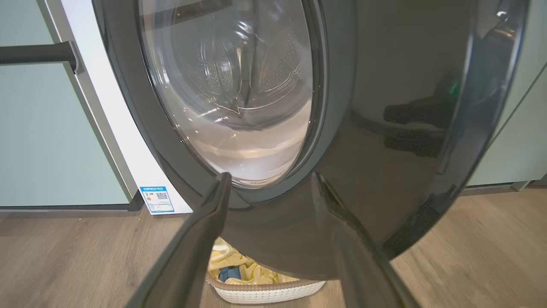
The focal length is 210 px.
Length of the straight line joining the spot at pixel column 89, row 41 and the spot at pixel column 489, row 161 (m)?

Roughly 1.091 meters

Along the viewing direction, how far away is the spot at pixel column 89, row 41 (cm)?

Roughly 34.1 centimeters

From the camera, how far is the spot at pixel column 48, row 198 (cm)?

Roughly 53.2 centimeters

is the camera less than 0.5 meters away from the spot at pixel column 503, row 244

No

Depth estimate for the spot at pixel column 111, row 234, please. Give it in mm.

Roughly 590 millimeters

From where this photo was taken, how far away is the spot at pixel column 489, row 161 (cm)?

Roughly 65.8 centimeters

